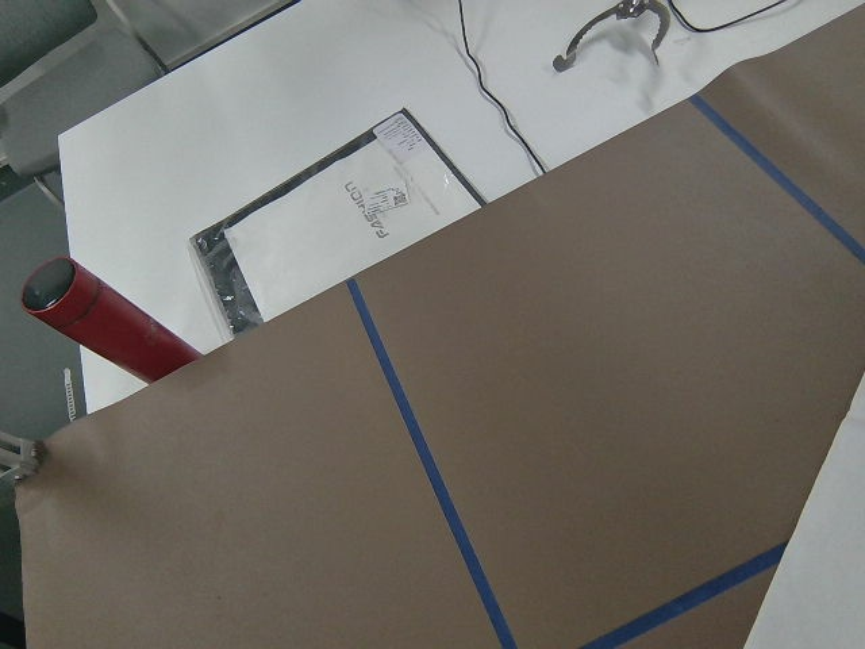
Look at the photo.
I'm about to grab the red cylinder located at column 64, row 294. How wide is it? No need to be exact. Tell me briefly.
Maybe 0.06 m.
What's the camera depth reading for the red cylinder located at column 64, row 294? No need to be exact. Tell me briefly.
Estimated at 0.57 m.
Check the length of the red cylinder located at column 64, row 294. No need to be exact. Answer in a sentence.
It's 0.16 m long.
